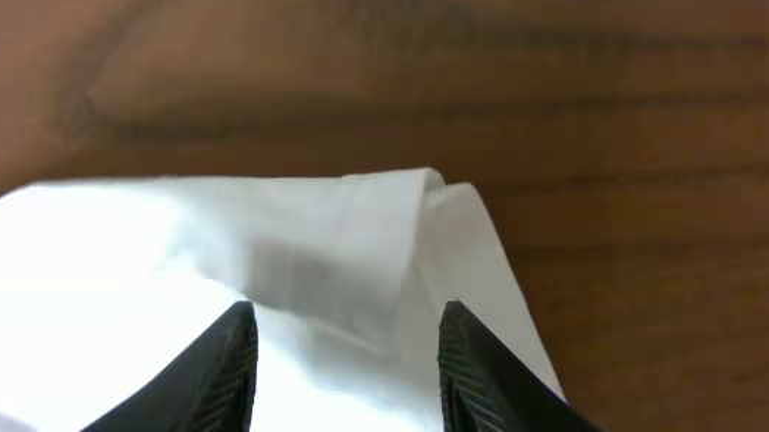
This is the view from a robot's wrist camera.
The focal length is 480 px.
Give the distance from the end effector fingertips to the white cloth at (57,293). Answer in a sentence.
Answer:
The gap from the gripper tips to the white cloth at (57,293) is around 0.087 metres.
